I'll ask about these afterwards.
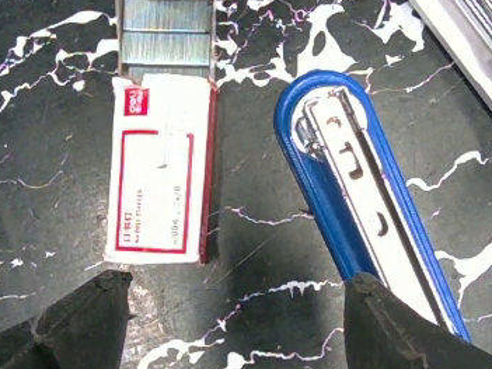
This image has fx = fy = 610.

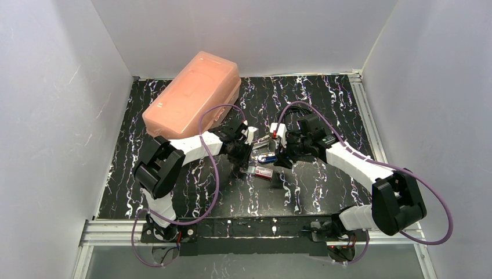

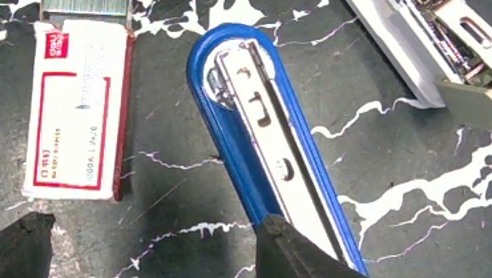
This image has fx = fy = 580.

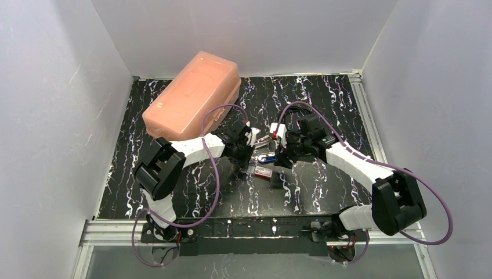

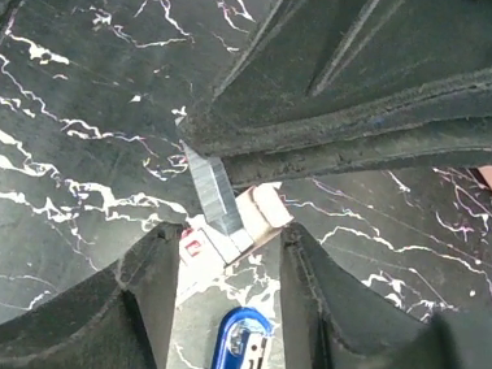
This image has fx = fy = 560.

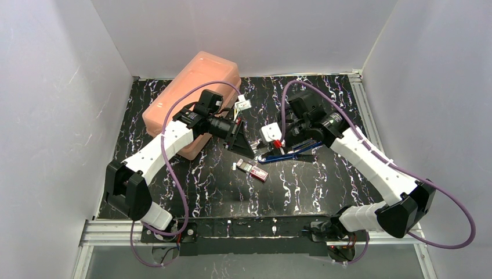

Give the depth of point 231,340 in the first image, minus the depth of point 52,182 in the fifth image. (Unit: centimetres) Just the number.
-14.5
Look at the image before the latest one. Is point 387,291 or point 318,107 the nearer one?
point 318,107
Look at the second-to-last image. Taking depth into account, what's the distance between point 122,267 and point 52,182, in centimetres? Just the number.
28.8
